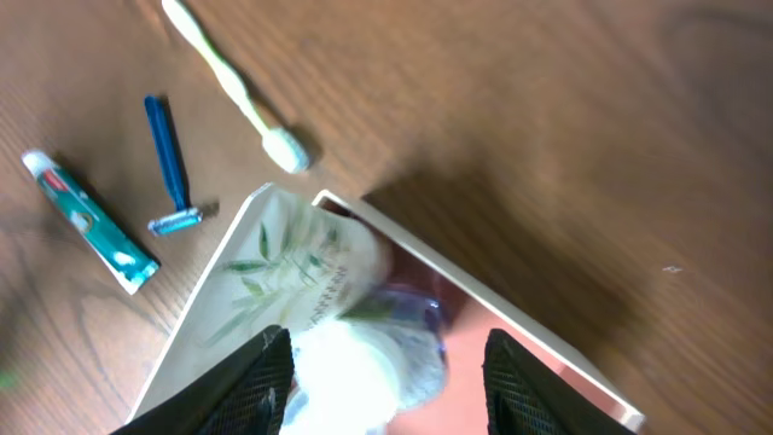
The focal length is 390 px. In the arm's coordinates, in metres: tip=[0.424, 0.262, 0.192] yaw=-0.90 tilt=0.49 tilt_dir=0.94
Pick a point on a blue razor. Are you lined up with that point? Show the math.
Blue razor: pixel (189, 215)
Going straight down, the gripper lands at: (422, 274)
Error right in the picture ≈ -0.184 m
Error up in the picture ≈ 0.044 m
Picture right, in the arm's axes = (cos(yaw), sin(yaw)) = (cos(-0.90), sin(-0.90)) = (0.622, -0.783)
Picture up, in the arm's axes = (-sin(yaw), cos(yaw)) = (0.783, 0.622)
Move = error right × picture right + error up × picture up = -0.184 × (0.622, -0.783) + 0.044 × (0.783, 0.622) = (-0.080, 0.171) m
New position = tip + move = (0.424, 0.262) + (-0.080, 0.171) = (0.344, 0.433) m
Distance to move = √((-0.080)² + 0.171²) = 0.189 m
Lined up (within 0.02 m)? 0.189 ≥ 0.02, so no
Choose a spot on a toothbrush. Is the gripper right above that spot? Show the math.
Toothbrush: pixel (283, 146)
Going straight down, the gripper lands at: (422, 274)
Error right in the picture ≈ -0.101 m
Error up in the picture ≈ 0.094 m
Picture right, in the arm's axes = (cos(yaw), sin(yaw)) = (cos(-0.90), sin(-0.90)) = (0.622, -0.783)
Picture up, in the arm's axes = (-sin(yaw), cos(yaw)) = (0.783, 0.622)
Move = error right × picture right + error up × picture up = -0.101 × (0.622, -0.783) + 0.094 × (0.783, 0.622) = (0.011, 0.138) m
New position = tip + move = (0.424, 0.262) + (0.011, 0.138) = (0.435, 0.400) m
Distance to move = √(0.011² + 0.138²) = 0.138 m
Lined up (within 0.02 m)? 0.138 ≥ 0.02, so no
